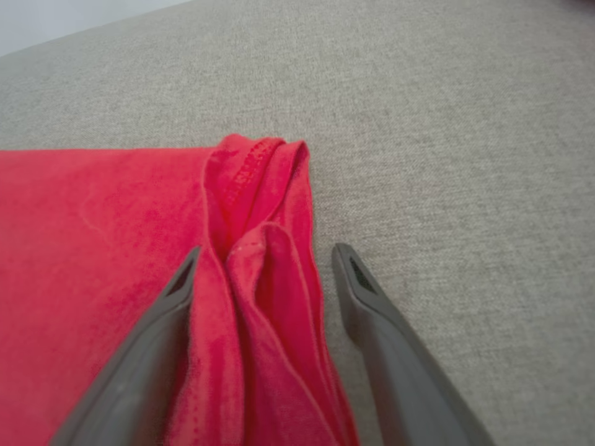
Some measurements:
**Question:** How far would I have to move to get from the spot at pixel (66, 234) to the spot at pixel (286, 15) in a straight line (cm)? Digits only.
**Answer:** 19.3

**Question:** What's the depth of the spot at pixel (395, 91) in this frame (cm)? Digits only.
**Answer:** 14.4

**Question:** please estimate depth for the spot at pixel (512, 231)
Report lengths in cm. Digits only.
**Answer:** 10.0

